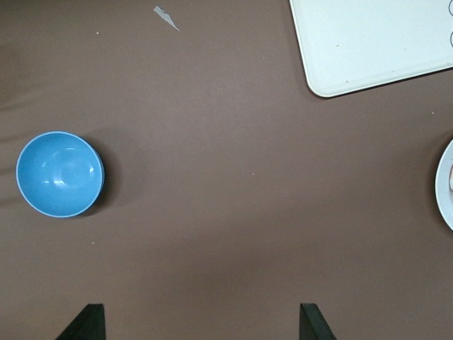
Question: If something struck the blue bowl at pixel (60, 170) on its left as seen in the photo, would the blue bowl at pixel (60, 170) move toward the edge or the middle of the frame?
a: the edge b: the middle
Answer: b

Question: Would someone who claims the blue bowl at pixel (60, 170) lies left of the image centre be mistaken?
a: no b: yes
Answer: a

